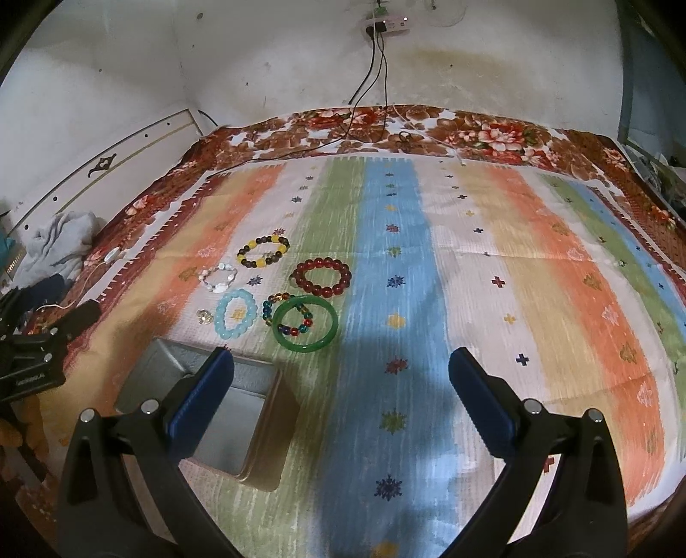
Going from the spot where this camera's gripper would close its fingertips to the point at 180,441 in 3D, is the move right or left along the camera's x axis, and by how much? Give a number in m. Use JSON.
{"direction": "left", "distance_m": 0.050}

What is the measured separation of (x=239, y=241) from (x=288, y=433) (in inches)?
13.16

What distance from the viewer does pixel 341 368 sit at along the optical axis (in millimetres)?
248

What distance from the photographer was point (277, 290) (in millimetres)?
336

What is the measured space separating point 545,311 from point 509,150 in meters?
0.702

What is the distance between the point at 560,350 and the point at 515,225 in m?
0.255

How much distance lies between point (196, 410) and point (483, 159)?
0.834m

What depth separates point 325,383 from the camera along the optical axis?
23.8 cm

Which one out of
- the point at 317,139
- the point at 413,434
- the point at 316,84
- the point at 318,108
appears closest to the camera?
the point at 413,434

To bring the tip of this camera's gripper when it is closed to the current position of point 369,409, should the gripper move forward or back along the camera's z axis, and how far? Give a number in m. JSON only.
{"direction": "forward", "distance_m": 0.080}

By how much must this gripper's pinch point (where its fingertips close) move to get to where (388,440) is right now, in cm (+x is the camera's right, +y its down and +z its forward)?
(3.6, 9.7, 5.6)

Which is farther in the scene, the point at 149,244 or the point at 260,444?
the point at 149,244

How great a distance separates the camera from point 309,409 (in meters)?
0.219

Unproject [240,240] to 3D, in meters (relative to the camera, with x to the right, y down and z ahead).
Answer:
(-0.180, -0.065, 0.433)

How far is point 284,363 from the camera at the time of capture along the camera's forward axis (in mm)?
258

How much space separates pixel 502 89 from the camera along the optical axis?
709mm

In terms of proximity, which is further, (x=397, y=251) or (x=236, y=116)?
(x=236, y=116)

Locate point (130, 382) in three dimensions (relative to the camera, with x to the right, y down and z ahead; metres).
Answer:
(-0.191, 0.094, 0.164)

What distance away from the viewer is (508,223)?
396mm

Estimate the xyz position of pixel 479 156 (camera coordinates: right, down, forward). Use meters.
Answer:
(0.412, -0.367, 0.661)

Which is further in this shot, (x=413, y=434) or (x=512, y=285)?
(x=512, y=285)

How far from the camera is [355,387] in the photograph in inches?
9.05

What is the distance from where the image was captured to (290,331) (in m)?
0.285

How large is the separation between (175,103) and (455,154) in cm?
125.0

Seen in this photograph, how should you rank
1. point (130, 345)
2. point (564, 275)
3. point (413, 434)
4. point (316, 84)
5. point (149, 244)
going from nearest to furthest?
point (413, 434), point (130, 345), point (564, 275), point (149, 244), point (316, 84)

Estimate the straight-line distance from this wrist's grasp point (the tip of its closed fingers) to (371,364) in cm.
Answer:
12.9

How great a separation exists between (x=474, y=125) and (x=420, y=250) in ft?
2.355
